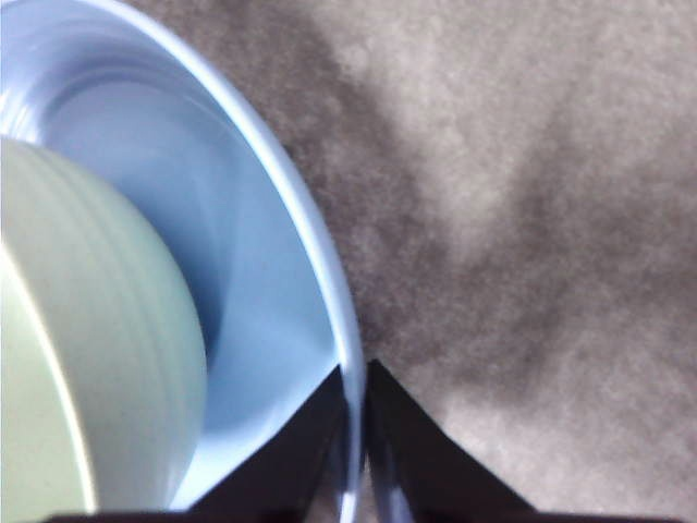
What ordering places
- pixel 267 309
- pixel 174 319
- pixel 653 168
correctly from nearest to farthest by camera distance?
1. pixel 653 168
2. pixel 174 319
3. pixel 267 309

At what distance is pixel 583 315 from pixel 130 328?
91mm

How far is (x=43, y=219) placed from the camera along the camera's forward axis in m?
0.09

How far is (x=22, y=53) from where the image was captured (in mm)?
145

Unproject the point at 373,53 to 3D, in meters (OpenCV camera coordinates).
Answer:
(0.003, -0.044, 0.106)

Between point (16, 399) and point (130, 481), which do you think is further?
point (16, 399)

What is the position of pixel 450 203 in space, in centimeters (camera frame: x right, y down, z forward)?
(2.0, -1.2, 10.6)

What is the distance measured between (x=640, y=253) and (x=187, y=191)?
0.379 ft

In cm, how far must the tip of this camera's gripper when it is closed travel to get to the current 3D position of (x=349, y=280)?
2.5

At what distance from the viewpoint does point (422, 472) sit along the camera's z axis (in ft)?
0.24

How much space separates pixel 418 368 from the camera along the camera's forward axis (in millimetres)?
121

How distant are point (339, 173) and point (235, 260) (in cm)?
4.4

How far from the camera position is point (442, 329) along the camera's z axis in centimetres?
11.5

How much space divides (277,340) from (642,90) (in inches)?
4.12

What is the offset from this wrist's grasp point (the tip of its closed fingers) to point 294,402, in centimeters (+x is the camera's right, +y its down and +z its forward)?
(-1.9, 1.1, 1.9)

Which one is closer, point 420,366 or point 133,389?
point 133,389

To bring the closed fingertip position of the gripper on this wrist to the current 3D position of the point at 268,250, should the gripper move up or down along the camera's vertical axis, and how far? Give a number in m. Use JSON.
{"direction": "up", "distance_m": 0.032}

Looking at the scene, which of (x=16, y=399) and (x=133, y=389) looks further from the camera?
(x=16, y=399)

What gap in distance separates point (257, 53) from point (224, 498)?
98mm

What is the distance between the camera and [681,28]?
0.260 feet

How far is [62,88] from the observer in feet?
0.50

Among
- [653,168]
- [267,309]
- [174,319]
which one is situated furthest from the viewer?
[267,309]

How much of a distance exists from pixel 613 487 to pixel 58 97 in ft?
0.61

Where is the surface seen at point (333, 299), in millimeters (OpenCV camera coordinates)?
(-5, 8, 96)

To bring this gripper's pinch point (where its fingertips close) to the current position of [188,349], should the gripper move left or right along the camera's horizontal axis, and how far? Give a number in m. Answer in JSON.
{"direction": "left", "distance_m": 0.041}

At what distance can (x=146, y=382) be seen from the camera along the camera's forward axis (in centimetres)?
10.1

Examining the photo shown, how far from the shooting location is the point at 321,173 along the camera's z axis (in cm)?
12.0
